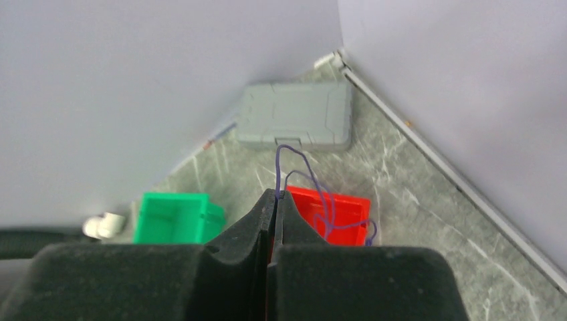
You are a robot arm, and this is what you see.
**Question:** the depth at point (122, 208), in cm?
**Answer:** around 56.8 centimetres

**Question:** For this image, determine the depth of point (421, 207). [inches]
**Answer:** around 17.4 inches

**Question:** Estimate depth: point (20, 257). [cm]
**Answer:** around 47.6 centimetres

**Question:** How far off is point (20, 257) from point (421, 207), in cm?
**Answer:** around 65.5 centimetres

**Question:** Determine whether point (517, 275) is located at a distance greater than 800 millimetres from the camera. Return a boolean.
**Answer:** false

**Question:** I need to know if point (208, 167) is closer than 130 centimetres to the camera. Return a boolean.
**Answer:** true

